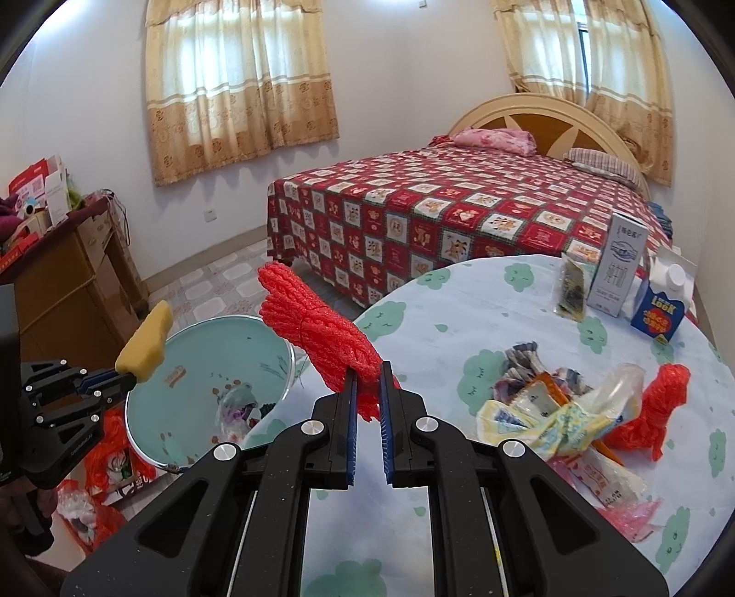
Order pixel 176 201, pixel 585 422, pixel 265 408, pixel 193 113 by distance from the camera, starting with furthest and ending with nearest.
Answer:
1. pixel 176 201
2. pixel 193 113
3. pixel 265 408
4. pixel 585 422

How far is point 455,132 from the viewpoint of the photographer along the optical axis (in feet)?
7.469

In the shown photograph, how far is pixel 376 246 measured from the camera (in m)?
0.871

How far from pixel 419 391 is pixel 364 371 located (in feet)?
0.428

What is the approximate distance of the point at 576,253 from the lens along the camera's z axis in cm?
41.5

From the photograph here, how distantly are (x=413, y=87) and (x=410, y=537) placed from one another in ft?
10.870

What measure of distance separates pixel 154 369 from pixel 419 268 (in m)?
0.681

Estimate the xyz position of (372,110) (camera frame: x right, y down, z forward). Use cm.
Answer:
(9.1, -184.5, 230.3)

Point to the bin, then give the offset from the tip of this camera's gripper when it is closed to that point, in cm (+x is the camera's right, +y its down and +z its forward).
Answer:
(152,413), offset (-27.2, 10.8, 13.8)

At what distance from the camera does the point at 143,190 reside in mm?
1375

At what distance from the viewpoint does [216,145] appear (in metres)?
1.567

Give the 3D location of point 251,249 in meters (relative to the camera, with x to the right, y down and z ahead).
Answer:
(-0.876, -0.407, 2.069)

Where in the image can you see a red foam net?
(317, 340)

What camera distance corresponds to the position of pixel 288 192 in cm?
116.8

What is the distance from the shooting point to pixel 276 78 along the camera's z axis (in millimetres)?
1570

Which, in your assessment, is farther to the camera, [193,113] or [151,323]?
[193,113]

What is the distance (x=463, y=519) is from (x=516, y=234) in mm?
583

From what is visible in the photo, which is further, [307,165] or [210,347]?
[307,165]

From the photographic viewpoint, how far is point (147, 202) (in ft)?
4.707
